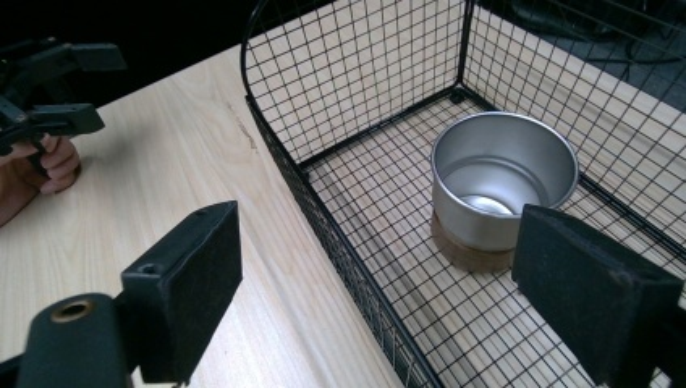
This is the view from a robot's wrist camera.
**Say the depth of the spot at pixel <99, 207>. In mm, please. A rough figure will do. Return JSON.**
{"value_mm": 351}

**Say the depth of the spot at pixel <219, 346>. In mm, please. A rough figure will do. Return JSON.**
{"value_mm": 255}

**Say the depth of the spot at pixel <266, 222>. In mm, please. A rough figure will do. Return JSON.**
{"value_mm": 311}

